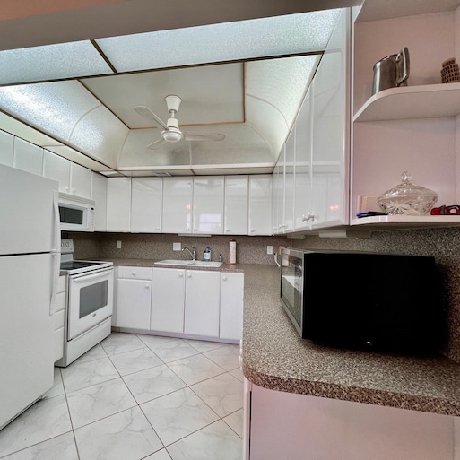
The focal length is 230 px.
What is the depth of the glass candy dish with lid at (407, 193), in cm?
64.4
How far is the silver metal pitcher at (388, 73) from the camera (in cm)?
68.8
